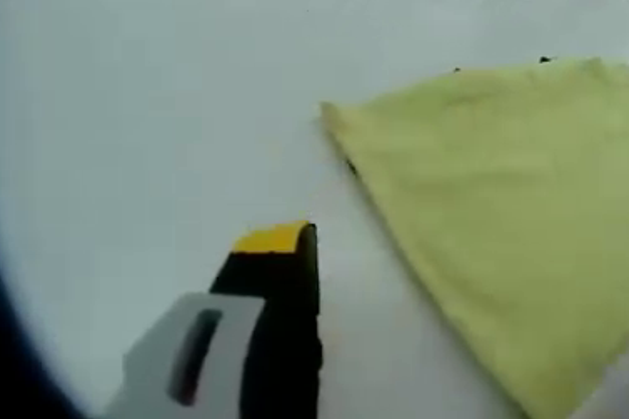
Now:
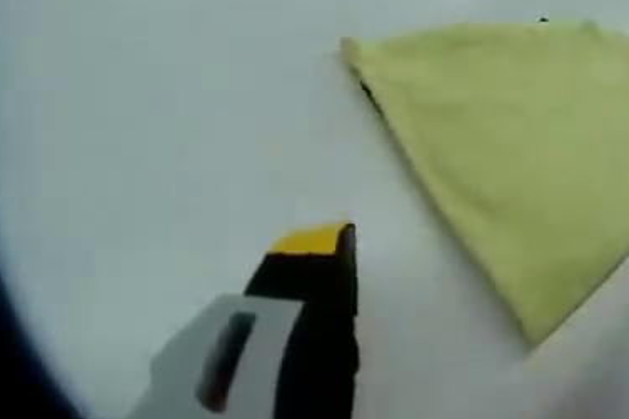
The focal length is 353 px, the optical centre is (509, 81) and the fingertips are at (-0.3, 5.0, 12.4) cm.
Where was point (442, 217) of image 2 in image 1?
[440, 315]
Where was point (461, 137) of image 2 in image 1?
[454, 217]
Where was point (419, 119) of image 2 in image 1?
[408, 198]
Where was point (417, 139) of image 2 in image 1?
[407, 223]
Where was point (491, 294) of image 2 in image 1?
[498, 394]
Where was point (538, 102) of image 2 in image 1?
[540, 164]
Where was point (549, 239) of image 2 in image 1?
[556, 327]
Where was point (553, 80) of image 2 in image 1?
[556, 134]
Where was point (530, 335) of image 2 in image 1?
out of view
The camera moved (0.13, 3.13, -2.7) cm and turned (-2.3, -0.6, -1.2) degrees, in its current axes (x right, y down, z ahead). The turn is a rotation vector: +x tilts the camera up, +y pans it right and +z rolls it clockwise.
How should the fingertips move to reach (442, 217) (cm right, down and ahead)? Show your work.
In image 1: (440, 315)
Lens distortion: too large to triangulate
Depth ≈ 16.3 cm
Right of the camera ≈ -3.3 cm
Down from the camera ≈ 6.8 cm
Offset = (right, down, depth) − fingertips = (-3.3, 6.8, 16.3) − (-0.3, 5.0, 12.4) = (-3.0, 1.8, 3.9) cm
Would the fingertips close on that exact spot? no
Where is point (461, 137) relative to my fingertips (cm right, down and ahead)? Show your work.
In image 1: (454, 217)
Lens distortion: too large to triangulate
Depth ≈ 20.3 cm
Right of the camera = (x − centre x) × depth / focal length = (461 − 509) × 20.3 / 353 = -2.8 cm
Down from the camera = (y − centre y) × depth / focal length = (137 − 81) × 20.3 / 353 = 3.2 cm
Offset = (right, down, depth) − fingertips = (-2.8, 3.2, 20.3) − (-0.3, 5.0, 12.4) = (-2.5, -1.8, 7.9) cm
Would the fingertips close on that exact spot? no
